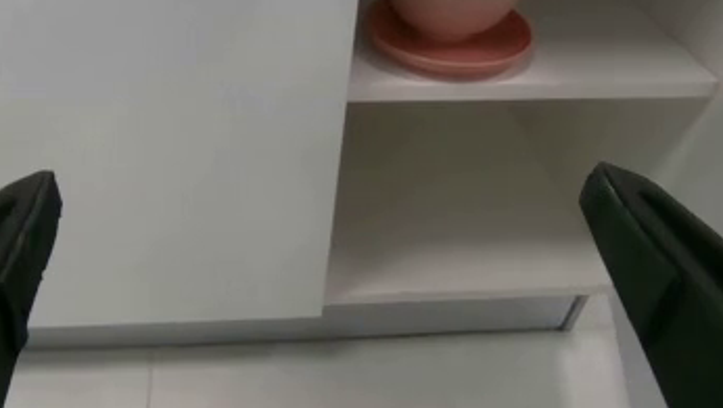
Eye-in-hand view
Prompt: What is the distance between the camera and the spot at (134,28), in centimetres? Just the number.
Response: 55.7

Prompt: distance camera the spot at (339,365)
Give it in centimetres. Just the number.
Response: 88.8

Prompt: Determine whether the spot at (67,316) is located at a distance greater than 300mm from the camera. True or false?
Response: True

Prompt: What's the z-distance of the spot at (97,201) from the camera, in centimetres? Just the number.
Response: 65.4

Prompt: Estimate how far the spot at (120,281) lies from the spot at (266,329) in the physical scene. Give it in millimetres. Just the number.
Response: 229

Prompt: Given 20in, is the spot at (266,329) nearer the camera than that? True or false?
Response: False

